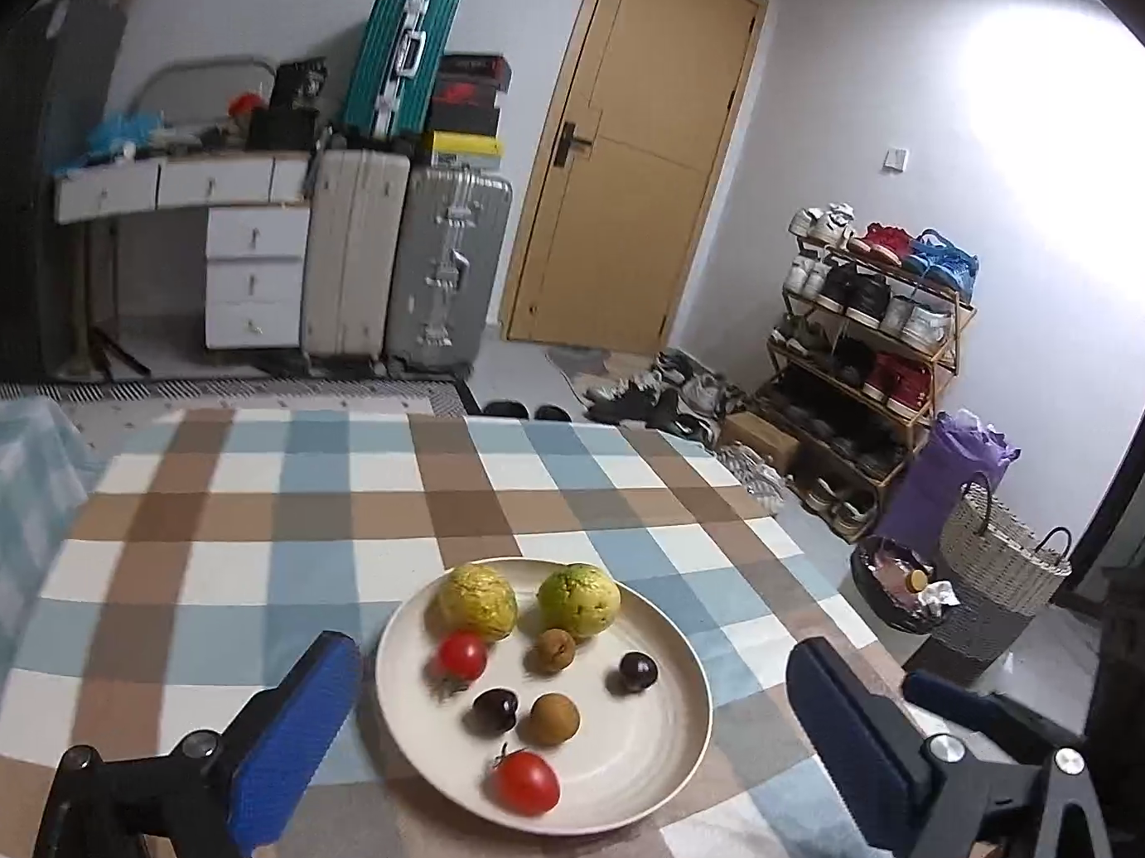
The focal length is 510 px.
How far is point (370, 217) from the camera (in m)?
1.356
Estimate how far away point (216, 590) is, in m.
0.283
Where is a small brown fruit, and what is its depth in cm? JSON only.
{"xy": [554, 648], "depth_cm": 29.8}
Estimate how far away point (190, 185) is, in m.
1.017
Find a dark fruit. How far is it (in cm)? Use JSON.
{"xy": [637, 670], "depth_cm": 30.2}
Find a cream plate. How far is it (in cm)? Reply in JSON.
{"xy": [637, 749], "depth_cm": 27.3}
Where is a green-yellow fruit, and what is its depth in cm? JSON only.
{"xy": [476, 599], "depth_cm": 29.1}
